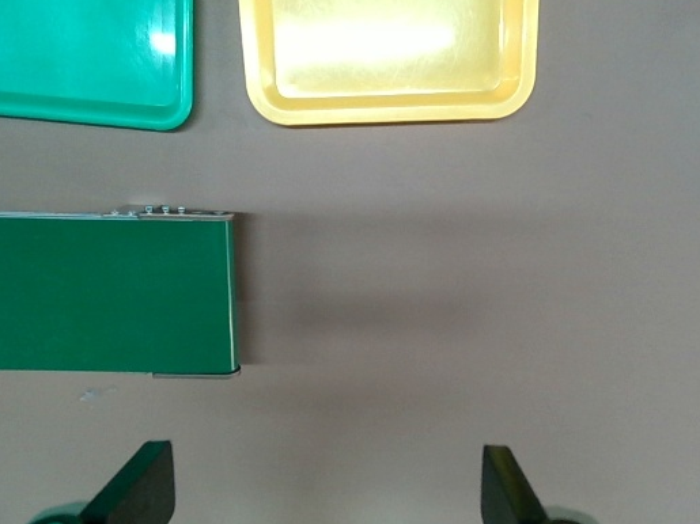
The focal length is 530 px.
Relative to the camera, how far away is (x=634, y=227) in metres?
0.540

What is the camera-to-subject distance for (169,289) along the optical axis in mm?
490

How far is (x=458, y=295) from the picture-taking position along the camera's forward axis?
22.08 inches

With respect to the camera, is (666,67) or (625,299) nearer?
(666,67)

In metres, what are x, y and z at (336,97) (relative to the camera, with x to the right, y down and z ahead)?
(-0.013, -0.158, 0.506)

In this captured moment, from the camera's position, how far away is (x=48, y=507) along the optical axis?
0.636m

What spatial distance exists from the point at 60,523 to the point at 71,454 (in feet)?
1.947

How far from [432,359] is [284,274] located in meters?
0.188

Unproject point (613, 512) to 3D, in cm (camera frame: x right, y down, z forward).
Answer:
(32.7, 31.1, 63.3)

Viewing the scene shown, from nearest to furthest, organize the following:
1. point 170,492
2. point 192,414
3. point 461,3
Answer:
point 170,492 → point 461,3 → point 192,414

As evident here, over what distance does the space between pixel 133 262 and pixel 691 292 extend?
574 millimetres

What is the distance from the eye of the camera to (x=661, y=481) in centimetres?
62.0

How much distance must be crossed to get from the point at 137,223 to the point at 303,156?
16.7 cm

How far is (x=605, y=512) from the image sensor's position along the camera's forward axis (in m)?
0.633

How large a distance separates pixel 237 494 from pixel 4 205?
1.341 ft

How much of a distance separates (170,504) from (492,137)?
457mm

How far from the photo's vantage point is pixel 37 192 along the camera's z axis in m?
0.537

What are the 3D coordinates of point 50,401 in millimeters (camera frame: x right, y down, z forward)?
(-337, 157, 598)

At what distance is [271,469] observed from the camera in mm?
619

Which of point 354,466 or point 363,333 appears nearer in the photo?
point 363,333

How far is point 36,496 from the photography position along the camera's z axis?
632 mm

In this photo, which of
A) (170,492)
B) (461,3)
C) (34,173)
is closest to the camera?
(170,492)

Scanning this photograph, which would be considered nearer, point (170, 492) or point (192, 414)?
point (170, 492)
